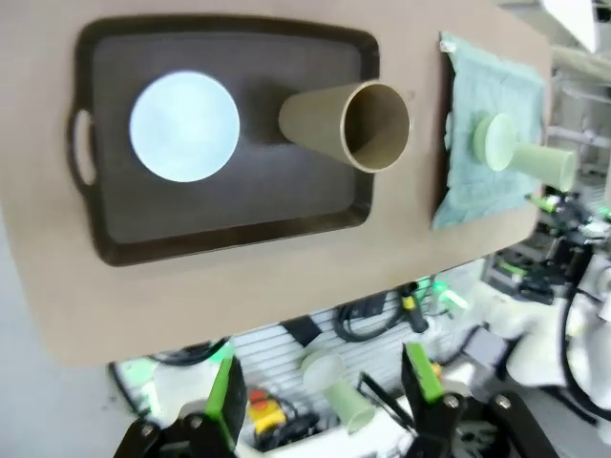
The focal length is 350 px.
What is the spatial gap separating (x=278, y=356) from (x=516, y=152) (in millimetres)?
705

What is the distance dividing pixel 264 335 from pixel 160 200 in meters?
0.452

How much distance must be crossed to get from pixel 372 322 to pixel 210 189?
0.687m

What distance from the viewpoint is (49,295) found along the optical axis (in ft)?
1.170

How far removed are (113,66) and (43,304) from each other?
1.006 feet

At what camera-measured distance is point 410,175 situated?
61.5 centimetres

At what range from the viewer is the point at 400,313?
97.6 cm

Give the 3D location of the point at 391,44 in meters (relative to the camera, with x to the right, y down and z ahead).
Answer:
(0.148, -0.312, 0.491)

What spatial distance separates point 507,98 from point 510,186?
0.678ft

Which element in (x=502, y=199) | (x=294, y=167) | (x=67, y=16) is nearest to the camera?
(x=67, y=16)

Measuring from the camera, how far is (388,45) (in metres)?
0.489

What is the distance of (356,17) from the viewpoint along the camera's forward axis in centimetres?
44.3

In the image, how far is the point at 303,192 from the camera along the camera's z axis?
516 mm

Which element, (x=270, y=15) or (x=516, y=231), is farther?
(x=516, y=231)

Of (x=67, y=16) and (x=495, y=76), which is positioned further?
(x=495, y=76)

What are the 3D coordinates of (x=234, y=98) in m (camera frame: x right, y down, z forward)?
(-0.083, -0.172, 0.406)

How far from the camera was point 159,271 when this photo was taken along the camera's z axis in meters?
0.438

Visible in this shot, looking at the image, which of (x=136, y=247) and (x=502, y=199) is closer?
(x=136, y=247)

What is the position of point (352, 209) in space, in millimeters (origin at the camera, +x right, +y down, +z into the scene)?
(85, -43, 556)

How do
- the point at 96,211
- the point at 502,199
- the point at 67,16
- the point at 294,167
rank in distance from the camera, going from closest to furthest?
the point at 67,16 < the point at 96,211 < the point at 294,167 < the point at 502,199

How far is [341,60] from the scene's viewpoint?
0.462 m

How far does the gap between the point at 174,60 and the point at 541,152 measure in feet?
2.203

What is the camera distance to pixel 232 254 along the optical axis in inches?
19.39
